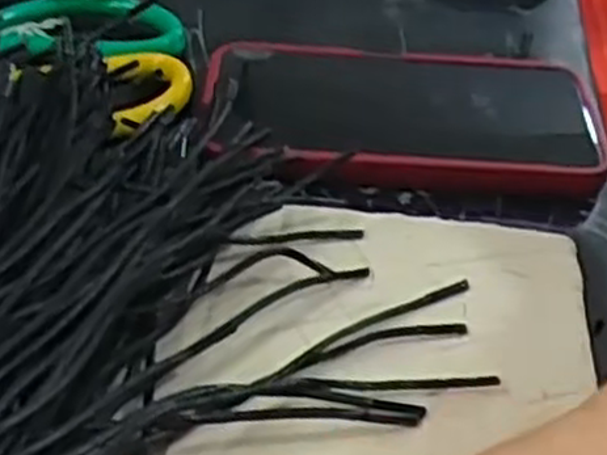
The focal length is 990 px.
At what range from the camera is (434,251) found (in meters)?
0.329

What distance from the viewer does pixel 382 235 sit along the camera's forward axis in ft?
1.090

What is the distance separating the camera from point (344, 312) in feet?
1.000

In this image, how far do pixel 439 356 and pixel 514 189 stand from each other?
0.117m

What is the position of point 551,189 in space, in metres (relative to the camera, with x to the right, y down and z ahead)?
(0.098, -0.015, 0.390)

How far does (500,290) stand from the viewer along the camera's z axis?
31.8cm

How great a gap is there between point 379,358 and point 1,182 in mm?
119

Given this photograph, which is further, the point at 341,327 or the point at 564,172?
the point at 564,172

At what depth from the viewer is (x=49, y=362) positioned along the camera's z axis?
0.247 meters

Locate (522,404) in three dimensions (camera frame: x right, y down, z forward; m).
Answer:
(0.062, 0.050, 0.284)

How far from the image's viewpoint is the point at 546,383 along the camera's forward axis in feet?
0.948

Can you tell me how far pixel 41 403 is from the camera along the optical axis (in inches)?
9.23

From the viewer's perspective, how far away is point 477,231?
33.9cm

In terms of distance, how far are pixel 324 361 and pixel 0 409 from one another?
0.295 feet

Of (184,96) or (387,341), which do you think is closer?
(387,341)

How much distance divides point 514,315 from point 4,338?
0.150 m

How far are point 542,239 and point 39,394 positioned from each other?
177mm

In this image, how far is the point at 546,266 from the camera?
326 millimetres

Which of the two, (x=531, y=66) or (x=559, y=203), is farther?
(x=531, y=66)

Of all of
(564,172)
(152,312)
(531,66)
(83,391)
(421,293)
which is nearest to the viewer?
(83,391)

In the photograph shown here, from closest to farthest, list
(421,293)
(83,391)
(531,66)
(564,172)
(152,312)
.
(83,391) → (152,312) → (421,293) → (564,172) → (531,66)

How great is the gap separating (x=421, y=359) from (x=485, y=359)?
0.062 feet

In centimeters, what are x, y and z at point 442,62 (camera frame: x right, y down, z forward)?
(6.2, -7.4, 43.8)
